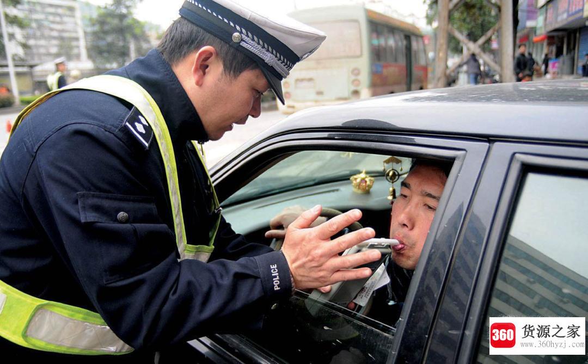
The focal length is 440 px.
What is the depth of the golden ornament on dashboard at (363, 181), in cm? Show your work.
Edges: (349, 180), (374, 180)
Physical size ≈ 14.5 cm
Size in pixels = 374 − 349 = 25 px
Distance = focal length × physical size ÷ size in pixels = 440 × 14.5 ÷ 25 = 255.2 cm
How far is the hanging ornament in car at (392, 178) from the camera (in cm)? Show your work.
Edges: (386, 158), (392, 203)
Physical size ≈ 20.5 cm
Size in pixels = √((392 − 386)² + (203 − 158)²) = 45 px
Distance = focal length × physical size ÷ size in pixels = 440 × 20.5 ÷ 45 = 200.4 cm
